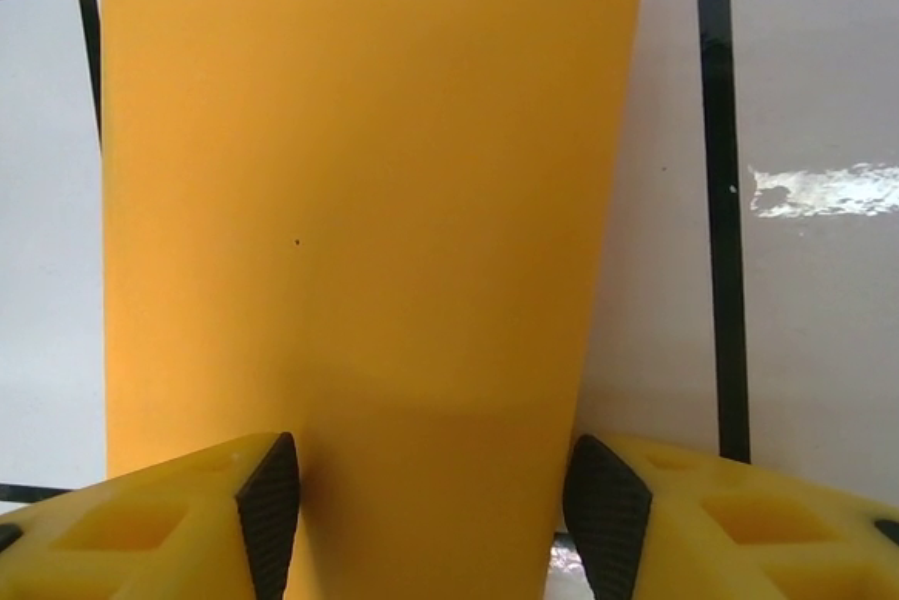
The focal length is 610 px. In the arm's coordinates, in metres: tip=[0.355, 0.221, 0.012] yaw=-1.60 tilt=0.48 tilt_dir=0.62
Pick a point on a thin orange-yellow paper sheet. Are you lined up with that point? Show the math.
Thin orange-yellow paper sheet: at (358, 161)
Going straight down, the gripper lands at: (443, 458)
Offset right in the picture ≈ -0.013 m
Offset up in the picture ≈ 0.047 m
Picture right, in the arm's axes = (cos(yaw), sin(yaw)) = (cos(-1.60), sin(-1.60)) = (-0.029, -1.000)
Picture up, in the arm's axes = (-sin(yaw), cos(yaw)) = (1.000, -0.029)
Move = offset right × picture right + offset up × picture up = -0.013 × (-0.029, -1.000) + 0.047 × (1.000, -0.029) = (0.047, 0.012) m
New position = tip + move = (0.355, 0.221) + (0.047, 0.012) = (0.402, 0.233) m
Length of the move = √(0.047² + 0.012²) = 0.049 m
Lined up (within 0.02 m)? 0.049 ≥ 0.02, so no
